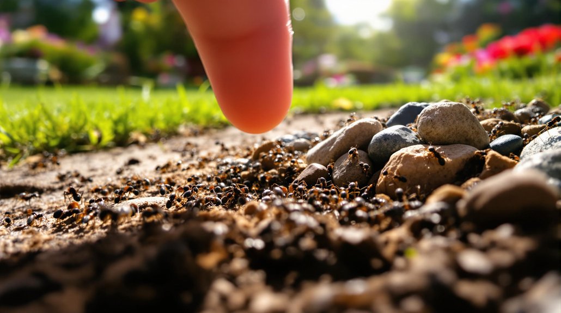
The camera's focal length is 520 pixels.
Operator: Range to the smooth stone at (x=424, y=168)?
Robot: 12.1 centimeters
Operator: Which is closest to the camera between the gray pebble at (x=451, y=126) and the tan pebble at (x=446, y=195)?
Robot: the tan pebble
Operator: Tell which is farther away: point (x=497, y=220) or point (x=241, y=56).
Robot: point (x=241, y=56)
